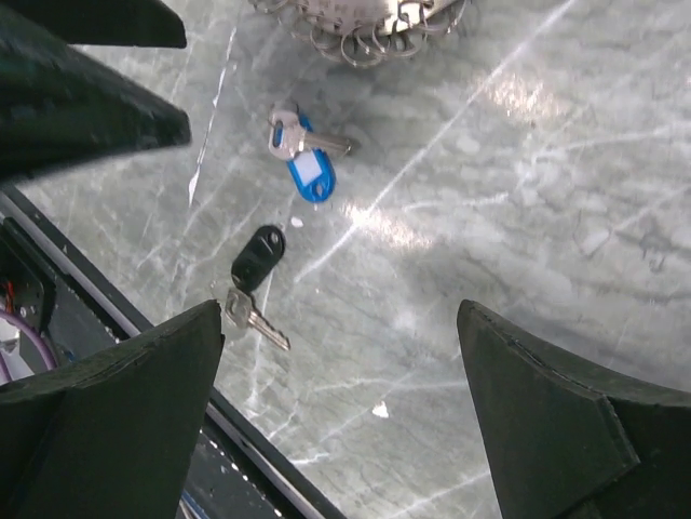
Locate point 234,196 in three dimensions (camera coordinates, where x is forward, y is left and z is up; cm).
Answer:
(25.2, 7.0, 3.6)

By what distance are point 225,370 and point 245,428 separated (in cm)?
4.1

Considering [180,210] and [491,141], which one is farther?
[180,210]

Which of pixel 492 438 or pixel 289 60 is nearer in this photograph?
pixel 492 438

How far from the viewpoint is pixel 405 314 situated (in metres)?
0.200

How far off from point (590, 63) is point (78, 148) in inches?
7.03

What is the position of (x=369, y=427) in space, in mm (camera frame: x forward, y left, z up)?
(219, -8, -88)

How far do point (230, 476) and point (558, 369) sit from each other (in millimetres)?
265

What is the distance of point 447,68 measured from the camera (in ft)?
0.578

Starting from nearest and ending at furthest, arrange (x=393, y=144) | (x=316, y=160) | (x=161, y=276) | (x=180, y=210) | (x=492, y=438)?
(x=492, y=438) → (x=393, y=144) → (x=316, y=160) → (x=180, y=210) → (x=161, y=276)

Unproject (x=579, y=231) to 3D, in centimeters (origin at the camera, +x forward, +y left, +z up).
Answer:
(15.7, -8.4, 0.9)

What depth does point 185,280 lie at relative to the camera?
0.942 ft

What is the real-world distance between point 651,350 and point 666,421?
0.123 metres

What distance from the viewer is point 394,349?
20.6 centimetres

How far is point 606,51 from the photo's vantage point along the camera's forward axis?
146 millimetres

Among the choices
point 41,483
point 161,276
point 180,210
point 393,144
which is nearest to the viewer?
point 41,483

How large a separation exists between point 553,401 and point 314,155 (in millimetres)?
168

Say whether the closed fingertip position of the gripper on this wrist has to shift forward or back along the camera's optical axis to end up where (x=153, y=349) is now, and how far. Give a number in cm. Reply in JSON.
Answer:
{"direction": "back", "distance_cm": 5.0}

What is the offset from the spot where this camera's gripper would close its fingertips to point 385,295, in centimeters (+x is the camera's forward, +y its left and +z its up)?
(5.6, -2.1, 0.0)

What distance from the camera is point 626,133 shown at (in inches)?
5.75

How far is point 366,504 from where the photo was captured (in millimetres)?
227

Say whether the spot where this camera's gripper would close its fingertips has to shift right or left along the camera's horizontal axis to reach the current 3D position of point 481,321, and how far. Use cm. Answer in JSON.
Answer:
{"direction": "right", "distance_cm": 4.2}

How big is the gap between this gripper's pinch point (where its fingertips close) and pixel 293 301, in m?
0.093

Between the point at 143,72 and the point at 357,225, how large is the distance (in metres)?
0.197

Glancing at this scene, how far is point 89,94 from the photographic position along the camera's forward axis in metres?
0.129

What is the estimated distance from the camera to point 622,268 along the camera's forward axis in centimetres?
15.1

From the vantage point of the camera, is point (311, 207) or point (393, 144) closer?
point (393, 144)
